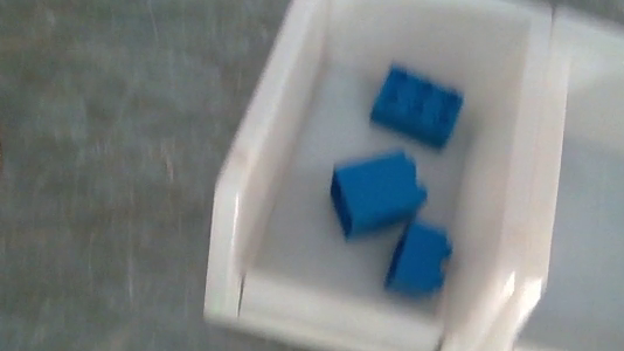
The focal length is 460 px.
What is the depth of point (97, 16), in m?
0.275
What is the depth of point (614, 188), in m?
0.290
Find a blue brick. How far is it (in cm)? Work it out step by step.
Location: (414, 107)
Endpoints: (380, 92), (455, 123)
Span in the image = sqrt((455 - 380)^2 + (123 - 92)^2) = 81 px
Real span: about 4.6 cm
Depth = focal length * real span / span in the image = 460 * 4.6 / 81 = 26.1 cm
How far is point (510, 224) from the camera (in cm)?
18.5
